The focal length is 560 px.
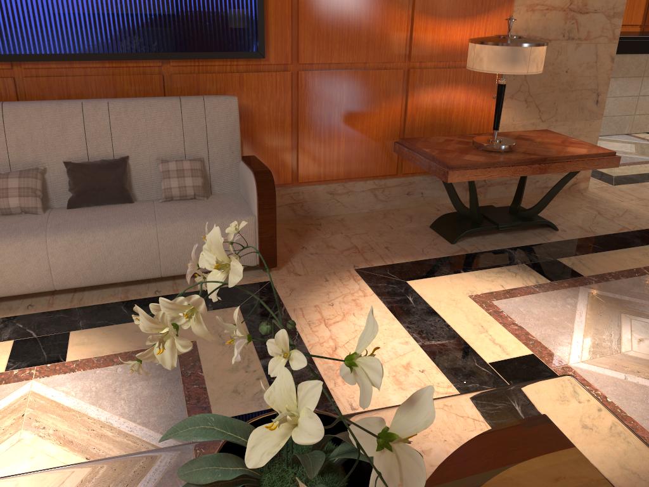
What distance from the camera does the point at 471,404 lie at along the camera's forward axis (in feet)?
4.91

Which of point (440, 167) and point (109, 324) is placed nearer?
point (109, 324)

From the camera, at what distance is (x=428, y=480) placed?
1.26 meters

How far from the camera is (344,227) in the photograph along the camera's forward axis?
392cm

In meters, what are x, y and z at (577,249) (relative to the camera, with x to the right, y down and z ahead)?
(1.65, 0.19, 3.65)

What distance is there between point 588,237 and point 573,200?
787 mm

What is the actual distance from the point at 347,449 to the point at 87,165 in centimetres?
252

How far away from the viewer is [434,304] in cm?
296

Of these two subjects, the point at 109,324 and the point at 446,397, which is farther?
the point at 109,324

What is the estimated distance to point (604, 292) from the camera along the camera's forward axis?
312cm

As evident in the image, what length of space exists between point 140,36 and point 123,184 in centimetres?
86

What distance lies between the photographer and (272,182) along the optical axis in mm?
3070

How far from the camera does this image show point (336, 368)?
2.43 m

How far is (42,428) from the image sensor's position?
6.76ft

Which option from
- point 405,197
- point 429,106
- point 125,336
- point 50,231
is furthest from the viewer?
point 405,197

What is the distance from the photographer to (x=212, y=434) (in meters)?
1.01

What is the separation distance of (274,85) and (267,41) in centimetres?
27

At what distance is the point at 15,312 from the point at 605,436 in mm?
2638

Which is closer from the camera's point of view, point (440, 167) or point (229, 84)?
point (440, 167)

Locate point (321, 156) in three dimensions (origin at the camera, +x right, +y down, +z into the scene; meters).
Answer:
(-0.02, -0.45, 3.88)

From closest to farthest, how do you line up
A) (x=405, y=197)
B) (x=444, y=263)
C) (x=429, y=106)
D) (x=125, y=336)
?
(x=125, y=336)
(x=444, y=263)
(x=429, y=106)
(x=405, y=197)

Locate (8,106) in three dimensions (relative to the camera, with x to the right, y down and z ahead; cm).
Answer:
(-166, -60, 295)

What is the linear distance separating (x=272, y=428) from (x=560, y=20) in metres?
4.29
